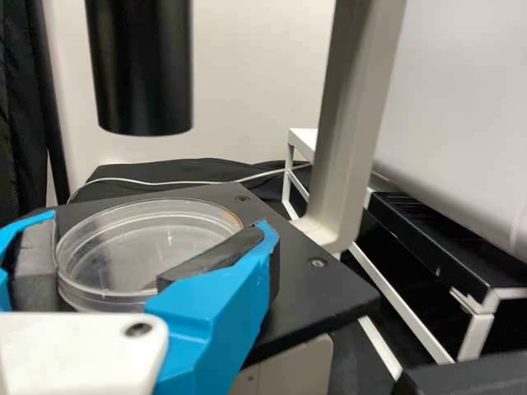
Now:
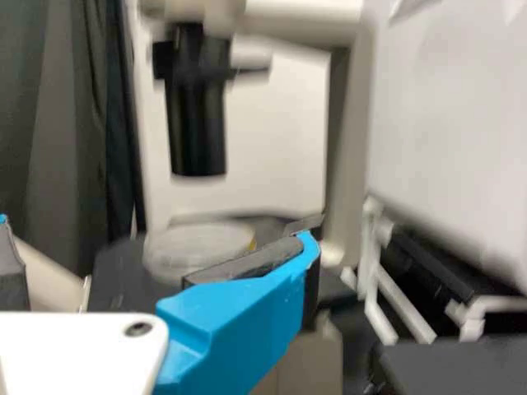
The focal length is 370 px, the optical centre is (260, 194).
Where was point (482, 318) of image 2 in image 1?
[493, 313]
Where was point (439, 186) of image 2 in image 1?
[453, 154]
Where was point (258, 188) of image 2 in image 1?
[203, 135]
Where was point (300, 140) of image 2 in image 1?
[253, 81]
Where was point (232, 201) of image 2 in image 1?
[173, 149]
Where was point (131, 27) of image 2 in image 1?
out of view
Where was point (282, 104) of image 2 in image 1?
[234, 35]
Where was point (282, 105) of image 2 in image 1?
[235, 37]
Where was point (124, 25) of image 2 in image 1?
out of view
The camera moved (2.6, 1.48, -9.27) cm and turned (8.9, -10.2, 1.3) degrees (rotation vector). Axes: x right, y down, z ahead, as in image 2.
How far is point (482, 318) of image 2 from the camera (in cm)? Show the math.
Same point in image 1: (493, 313)
Lens distortion: small
Corrected for the turn = (493, 313) rotated by (-8.9, 10.2, -1.3) degrees = (625, 398)
Disparity in x = 625 - 482 = 143 px
Pixels from centre = 625 - 260 = 365 px
Depth = (focal length * move right - pixels from centre * move ahead) / disparity = (370 * 2.6 - 365 * (-9.27)) / 143 = (962 - (-3383.55)) / 143 = 4345.55 / 143 = 30.4 cm
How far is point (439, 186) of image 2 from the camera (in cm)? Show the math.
Same point in image 1: (453, 154)
Lens distortion: small
Corrected for the turn = (453, 154) rotated by (-8.9, 10.2, -1.3) degrees = (544, 205)
Disparity in x = 544 - 439 = 105 px
Pixels from centre = 544 - 260 = 284 px
Depth = (focal length * move right - pixels from centre * move ahead) / disparity = (370 * 2.6 - 284 * (-9.27)) / 105 = (962 - (-2632.68)) / 105 = 3594.68 / 105 = 34.2 cm
